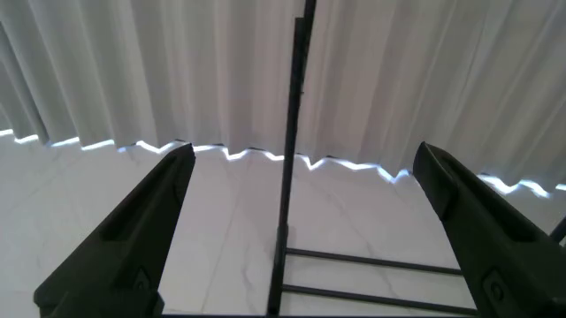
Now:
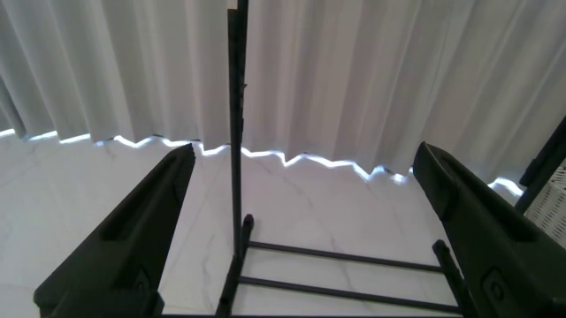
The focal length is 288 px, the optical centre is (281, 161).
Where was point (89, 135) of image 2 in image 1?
[113, 141]
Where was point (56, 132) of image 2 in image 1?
[78, 139]
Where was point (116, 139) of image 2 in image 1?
[138, 144]
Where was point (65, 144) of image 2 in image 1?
[87, 150]
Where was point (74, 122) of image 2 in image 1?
[97, 128]
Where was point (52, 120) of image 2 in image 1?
[75, 126]
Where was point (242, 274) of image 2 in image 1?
[284, 282]
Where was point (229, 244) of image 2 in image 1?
[266, 251]
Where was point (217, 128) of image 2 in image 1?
[241, 133]
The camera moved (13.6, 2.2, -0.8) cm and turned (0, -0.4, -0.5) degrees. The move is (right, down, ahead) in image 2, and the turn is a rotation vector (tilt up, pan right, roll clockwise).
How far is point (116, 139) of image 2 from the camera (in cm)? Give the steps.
Match in image 1: (138, 144)
Lens distortion: small
Without the rotation = (138, 144) rotated by (0, 0.4, 0.5) degrees = (141, 143)
Disparity in x = 141 - 116 = 25 px
Pixels from centre = 141 - 281 = -140 px
Depth = (focal length * move right - pixels from centre * move ahead) / disparity = (288 * 13.6 - (-140) * (-0.8)) / 25 = (3916.8 - 112) / 25 = 3804.8 / 25 = 152.2 cm
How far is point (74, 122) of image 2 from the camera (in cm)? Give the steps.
Match in image 1: (97, 128)
Lens distortion: small
Without the rotation = (97, 128) rotated by (0, 0.4, 0.5) degrees = (100, 127)
Disparity in x = 100 - 74 = 26 px
Pixels from centre = 100 - 281 = -181 px
Depth = (focal length * move right - pixels from centre * move ahead) / disparity = (288 * 13.6 - (-181) * (-0.8)) / 26 = (3916.8 - 144.8) / 26 = 3772 / 26 = 145.1 cm
